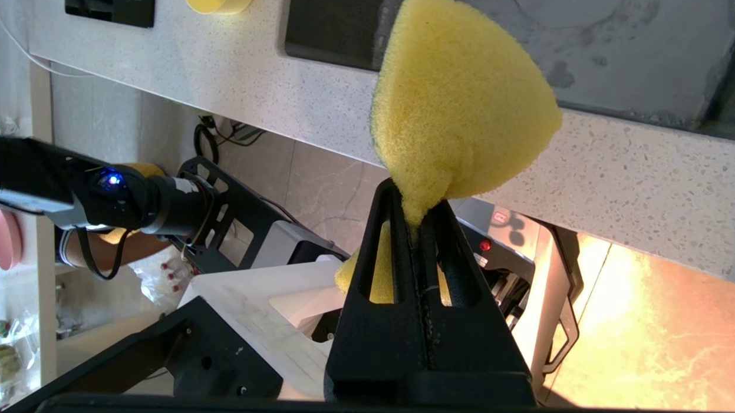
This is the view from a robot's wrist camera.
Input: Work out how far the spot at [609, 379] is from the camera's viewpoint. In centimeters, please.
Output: 108.5 cm
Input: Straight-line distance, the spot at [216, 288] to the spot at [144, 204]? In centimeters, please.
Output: 29.0 cm
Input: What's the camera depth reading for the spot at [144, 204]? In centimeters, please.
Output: 50.5 cm
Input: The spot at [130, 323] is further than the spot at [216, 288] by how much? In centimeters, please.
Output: 160.4 cm
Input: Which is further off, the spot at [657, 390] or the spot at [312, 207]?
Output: the spot at [312, 207]
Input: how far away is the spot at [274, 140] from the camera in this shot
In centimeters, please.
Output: 171.4 cm
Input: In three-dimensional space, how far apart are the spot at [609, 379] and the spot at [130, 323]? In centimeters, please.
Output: 201.9 cm
